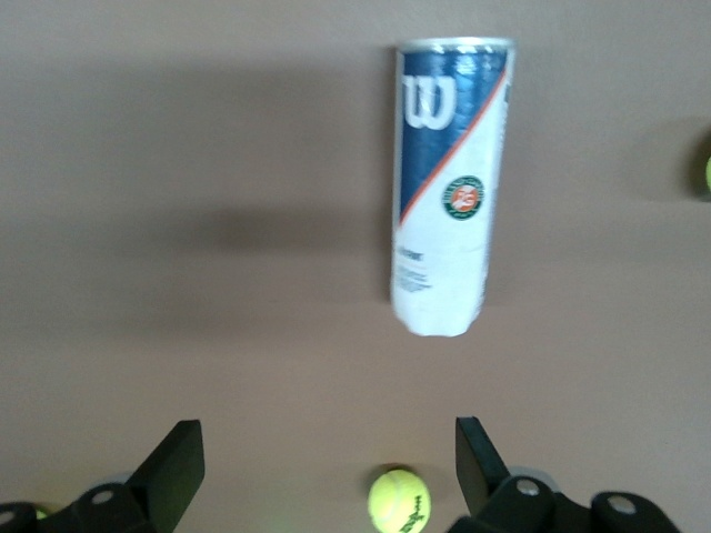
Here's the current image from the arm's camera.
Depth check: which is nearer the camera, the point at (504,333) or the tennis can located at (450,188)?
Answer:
the tennis can located at (450,188)
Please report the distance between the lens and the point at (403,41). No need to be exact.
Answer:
around 12 inches
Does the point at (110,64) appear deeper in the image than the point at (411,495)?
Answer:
no
